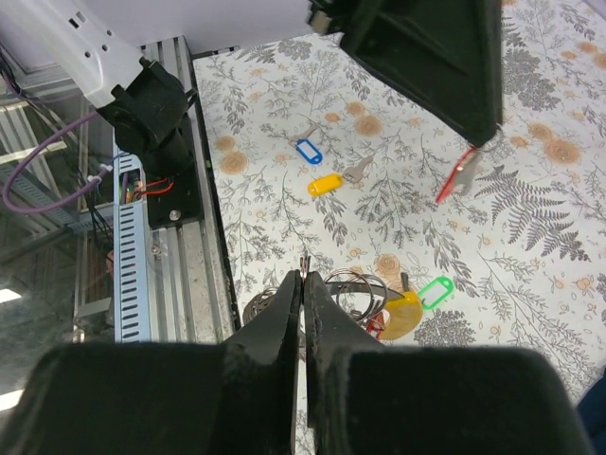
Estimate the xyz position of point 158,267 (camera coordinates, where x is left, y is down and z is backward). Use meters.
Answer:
(0.179, 0.044, -0.449)

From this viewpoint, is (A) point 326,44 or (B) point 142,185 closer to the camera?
(B) point 142,185

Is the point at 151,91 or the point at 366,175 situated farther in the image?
the point at 366,175

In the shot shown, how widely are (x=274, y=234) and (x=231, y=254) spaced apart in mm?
57

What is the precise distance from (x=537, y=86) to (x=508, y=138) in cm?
12.5

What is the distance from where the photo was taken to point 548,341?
0.381 m

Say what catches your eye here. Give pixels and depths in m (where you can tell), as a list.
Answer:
- red-tagged key [456, 177]: 0.192 m
- yellow tag [407, 315]: 0.401 m
- keyring [364, 284]

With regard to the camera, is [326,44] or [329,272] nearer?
[329,272]

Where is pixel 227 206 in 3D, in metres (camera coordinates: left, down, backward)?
(0.103, -0.034, -0.486)

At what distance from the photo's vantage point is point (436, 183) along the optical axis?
0.485m

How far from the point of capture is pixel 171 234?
47.0cm

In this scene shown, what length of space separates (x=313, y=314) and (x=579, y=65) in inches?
27.69

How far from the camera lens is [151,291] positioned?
434 millimetres

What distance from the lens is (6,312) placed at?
1.643ft

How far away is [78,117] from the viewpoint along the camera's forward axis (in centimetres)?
65.4

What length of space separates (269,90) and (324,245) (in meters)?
0.289

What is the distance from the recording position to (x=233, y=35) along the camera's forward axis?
0.698m

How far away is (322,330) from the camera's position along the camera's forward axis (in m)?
0.087
